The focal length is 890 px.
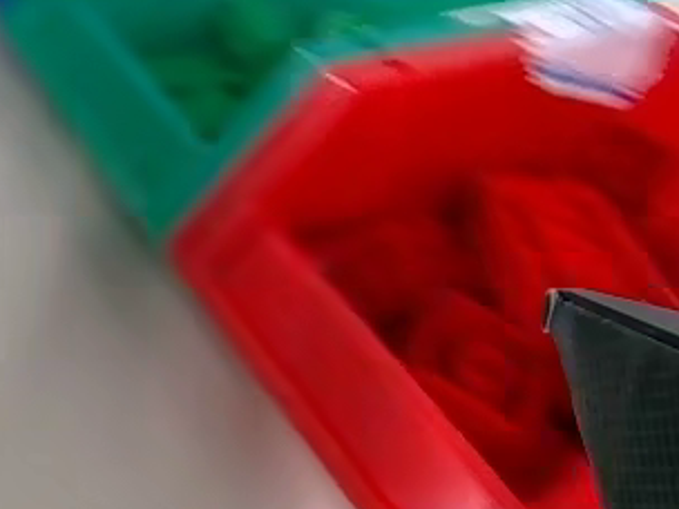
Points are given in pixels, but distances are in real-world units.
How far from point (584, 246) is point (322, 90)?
83mm

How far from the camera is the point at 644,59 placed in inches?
11.98

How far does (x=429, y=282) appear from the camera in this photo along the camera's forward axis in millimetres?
247

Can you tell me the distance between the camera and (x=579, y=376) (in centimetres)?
10.3

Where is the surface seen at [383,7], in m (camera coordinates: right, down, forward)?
(0.017, -0.102, 0.369)

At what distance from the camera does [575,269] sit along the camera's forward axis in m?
0.240

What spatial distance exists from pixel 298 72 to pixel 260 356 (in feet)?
0.241

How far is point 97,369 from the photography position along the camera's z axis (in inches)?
9.12

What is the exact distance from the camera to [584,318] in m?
0.101

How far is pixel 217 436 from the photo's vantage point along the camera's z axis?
0.743 feet

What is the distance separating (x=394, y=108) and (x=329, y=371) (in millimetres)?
73

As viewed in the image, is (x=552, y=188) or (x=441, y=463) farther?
(x=552, y=188)

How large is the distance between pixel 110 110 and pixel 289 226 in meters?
0.069

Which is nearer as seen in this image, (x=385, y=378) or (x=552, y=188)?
(x=385, y=378)

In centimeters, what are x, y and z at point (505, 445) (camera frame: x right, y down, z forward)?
(3.8, 4.5, 21.4)

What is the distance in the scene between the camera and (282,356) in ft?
0.722

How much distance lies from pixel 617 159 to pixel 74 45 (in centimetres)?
18.0

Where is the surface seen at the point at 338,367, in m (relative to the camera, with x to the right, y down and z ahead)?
(-0.001, 0.027, 0.211)

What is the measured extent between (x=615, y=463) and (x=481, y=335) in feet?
0.449

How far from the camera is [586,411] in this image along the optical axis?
0.332ft
